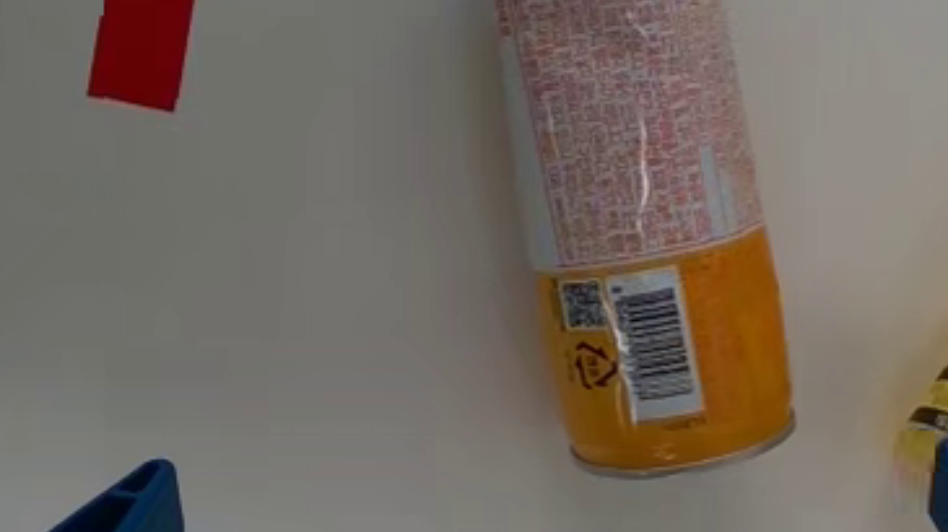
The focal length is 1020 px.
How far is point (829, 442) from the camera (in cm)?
27.4
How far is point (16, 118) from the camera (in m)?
0.222
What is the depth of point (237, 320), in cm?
23.4
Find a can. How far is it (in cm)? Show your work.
Pixel: (627, 125)
Edge pixels: (517, 173), (746, 128)
Span in the image = sqrt((746 - 517)^2 + (173 - 128)^2) = 233 px
Physical span ≈ 5.0 cm
Depth = focal length * physical span / span in the image = 1020 * 5.0 / 233 = 21.9 cm
